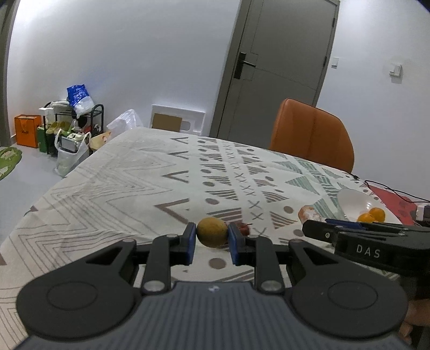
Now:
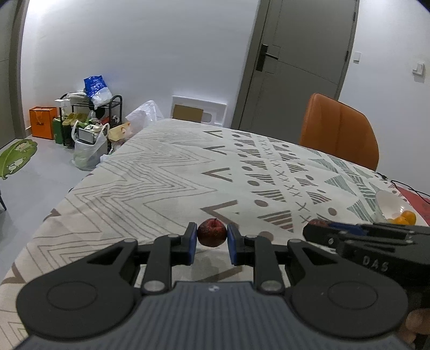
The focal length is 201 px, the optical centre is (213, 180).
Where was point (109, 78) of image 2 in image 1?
[92, 87]
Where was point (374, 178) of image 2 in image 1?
[344, 178]
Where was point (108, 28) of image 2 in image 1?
[91, 37]
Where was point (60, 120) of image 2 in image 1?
[43, 129]
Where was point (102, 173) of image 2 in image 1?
[75, 176]
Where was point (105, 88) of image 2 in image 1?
[88, 97]
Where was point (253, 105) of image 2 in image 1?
[230, 113]
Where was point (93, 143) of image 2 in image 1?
[75, 151]
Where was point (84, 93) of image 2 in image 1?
[67, 102]
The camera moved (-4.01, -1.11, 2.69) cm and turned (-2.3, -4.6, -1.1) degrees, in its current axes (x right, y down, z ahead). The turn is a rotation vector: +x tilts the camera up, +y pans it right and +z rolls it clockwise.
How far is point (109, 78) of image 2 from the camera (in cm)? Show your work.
Same point in image 1: (92, 87)
Lens distortion: too large to triangulate
Depth by eye ≈ 145.2 cm
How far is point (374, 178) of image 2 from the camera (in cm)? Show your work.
Same point in image 1: (344, 178)
Lens distortion: too large to triangulate
Depth by eye ≈ 44.4 cm
